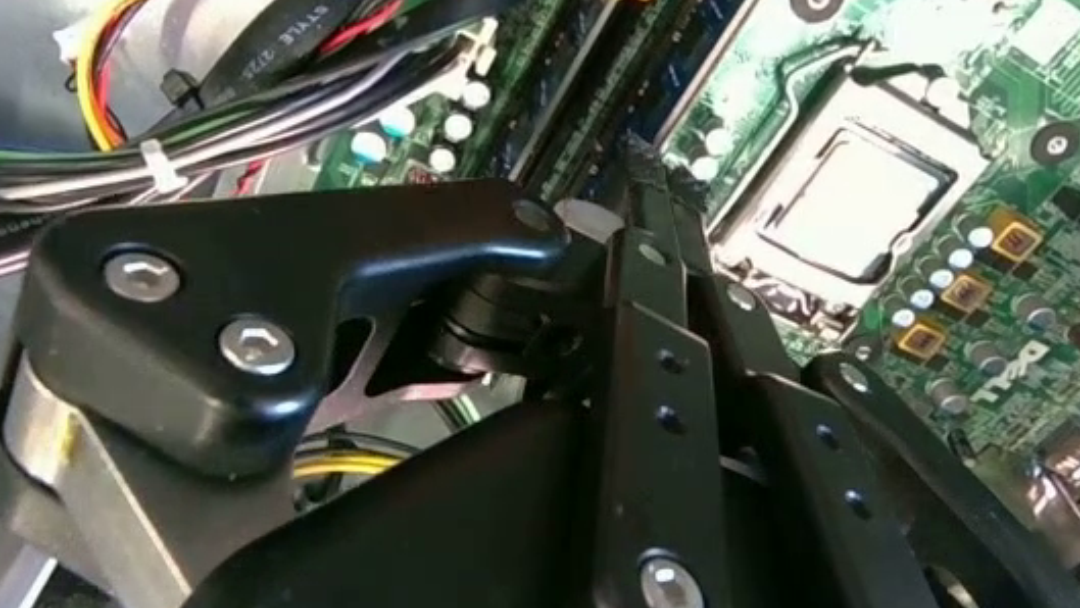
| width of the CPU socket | 6 centimetres. |
